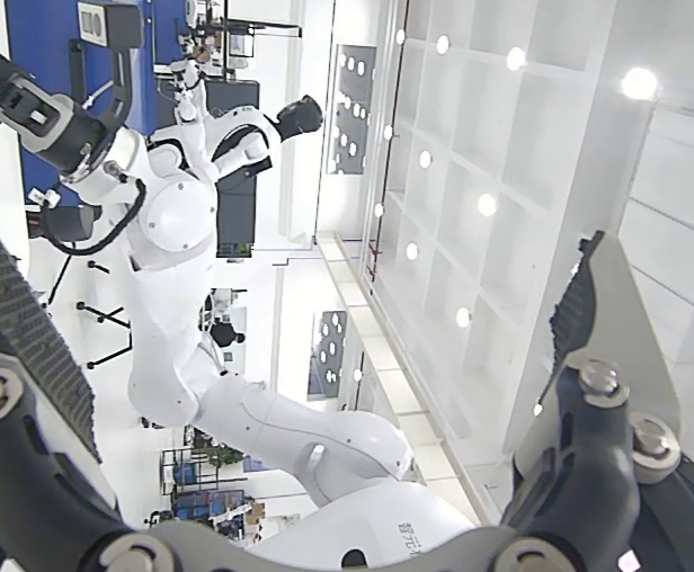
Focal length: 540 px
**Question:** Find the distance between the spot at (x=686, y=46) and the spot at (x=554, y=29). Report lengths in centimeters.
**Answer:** Somewhere around 132.6 centimeters.

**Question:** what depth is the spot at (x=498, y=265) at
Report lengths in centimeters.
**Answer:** 582.8 centimeters from the camera.

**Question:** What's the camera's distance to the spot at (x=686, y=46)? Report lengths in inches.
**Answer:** Close to 148.1 inches.

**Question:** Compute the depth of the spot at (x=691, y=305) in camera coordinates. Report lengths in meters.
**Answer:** I'd estimate 3.967 meters.

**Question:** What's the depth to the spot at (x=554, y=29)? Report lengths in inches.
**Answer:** It's roughly 188.5 inches from the lens.

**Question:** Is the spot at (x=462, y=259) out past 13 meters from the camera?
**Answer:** No

